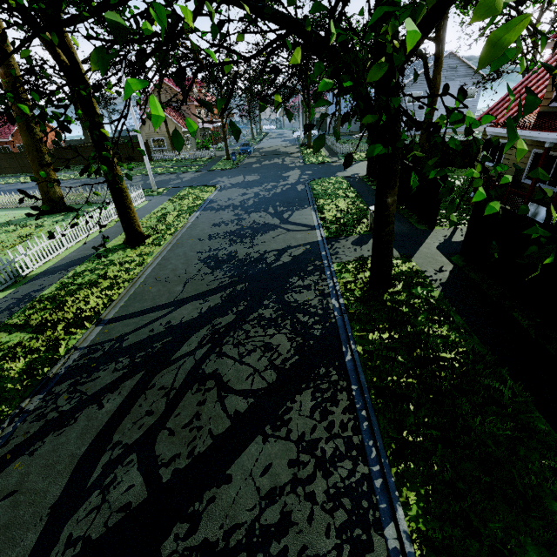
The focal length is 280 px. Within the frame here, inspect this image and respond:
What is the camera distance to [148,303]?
875 cm

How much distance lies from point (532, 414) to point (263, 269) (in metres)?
7.75

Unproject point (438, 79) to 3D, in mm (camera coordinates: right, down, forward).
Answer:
(9641, -12005, 16812)

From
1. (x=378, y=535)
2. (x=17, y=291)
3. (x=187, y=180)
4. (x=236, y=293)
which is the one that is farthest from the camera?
(x=187, y=180)

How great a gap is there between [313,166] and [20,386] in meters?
26.2

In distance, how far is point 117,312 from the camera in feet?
27.7

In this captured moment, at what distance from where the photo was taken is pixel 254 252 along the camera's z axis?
37.3 ft

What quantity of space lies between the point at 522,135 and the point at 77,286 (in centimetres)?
1734

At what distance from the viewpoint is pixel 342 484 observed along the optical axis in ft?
13.9

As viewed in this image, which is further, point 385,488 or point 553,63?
point 553,63

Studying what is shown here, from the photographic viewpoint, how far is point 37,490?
175 inches

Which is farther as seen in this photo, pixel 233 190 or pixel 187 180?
pixel 187 180

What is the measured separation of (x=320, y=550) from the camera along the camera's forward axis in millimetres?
3621

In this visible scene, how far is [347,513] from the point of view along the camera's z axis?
3.93 metres

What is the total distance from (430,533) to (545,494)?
68.4 inches

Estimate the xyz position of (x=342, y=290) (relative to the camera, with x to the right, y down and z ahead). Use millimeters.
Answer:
(1999, 367, 8703)

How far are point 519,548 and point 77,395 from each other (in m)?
7.75

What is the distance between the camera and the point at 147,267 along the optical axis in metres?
10.9

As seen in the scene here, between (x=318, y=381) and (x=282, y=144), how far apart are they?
4617cm

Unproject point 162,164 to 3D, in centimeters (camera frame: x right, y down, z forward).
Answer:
(-1417, -1396, 3397)

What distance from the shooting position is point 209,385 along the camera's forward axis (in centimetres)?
592

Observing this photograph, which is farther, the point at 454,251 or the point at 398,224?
the point at 398,224

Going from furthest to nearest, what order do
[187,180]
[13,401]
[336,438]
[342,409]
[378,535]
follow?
[187,180]
[13,401]
[342,409]
[336,438]
[378,535]
